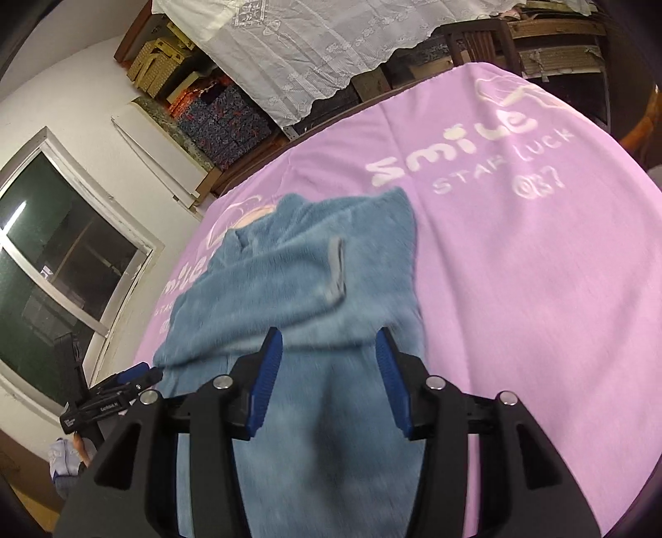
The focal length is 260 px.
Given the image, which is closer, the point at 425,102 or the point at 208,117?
the point at 425,102

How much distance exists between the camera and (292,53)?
0.791 m

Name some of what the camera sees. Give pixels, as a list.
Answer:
- dark window (54,269)

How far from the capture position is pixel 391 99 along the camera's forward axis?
18.42 inches

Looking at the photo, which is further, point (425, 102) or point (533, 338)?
point (425, 102)

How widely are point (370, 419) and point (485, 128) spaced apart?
1.094ft

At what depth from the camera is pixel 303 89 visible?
3.086 feet

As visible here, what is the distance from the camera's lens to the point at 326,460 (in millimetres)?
118

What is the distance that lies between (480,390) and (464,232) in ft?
0.402

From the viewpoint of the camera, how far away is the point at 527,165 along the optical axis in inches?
6.80

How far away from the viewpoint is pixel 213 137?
4.472 feet

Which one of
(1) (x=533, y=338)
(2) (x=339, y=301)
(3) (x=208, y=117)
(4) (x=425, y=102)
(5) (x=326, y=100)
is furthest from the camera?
(3) (x=208, y=117)

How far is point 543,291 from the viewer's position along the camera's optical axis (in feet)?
0.388

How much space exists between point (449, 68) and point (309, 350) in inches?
49.80

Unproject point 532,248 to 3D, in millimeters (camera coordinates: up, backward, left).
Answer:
(15, -137, -146)

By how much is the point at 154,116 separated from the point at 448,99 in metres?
1.721

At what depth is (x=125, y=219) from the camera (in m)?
1.087

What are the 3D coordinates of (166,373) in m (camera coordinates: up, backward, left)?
(-0.147, -0.290, 0.231)
